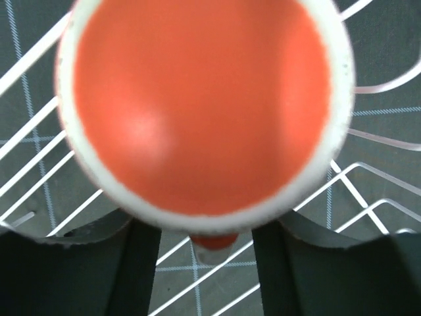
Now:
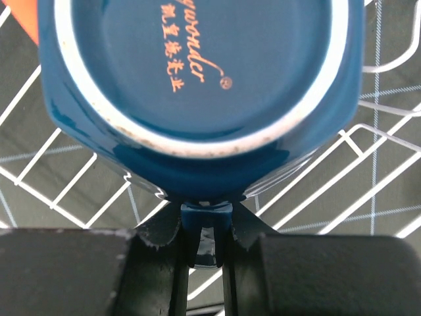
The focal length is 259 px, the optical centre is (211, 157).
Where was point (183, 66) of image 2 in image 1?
out of view
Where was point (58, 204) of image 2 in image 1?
out of view
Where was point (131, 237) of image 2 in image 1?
on the gripper
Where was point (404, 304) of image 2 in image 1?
on the gripper
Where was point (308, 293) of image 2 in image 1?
on the gripper
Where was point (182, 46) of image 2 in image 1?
out of view
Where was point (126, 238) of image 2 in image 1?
on the gripper
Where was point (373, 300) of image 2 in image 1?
on the gripper
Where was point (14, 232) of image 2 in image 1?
on the gripper
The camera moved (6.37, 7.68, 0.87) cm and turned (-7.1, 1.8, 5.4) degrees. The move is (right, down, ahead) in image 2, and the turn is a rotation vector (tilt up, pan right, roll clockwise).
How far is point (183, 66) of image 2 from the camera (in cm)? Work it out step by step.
In image 1: out of view, so can't triangulate
Depth ≈ 6.8 cm
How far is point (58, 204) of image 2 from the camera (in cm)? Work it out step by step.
In image 1: out of view, so can't triangulate
Depth ≈ 21.5 cm
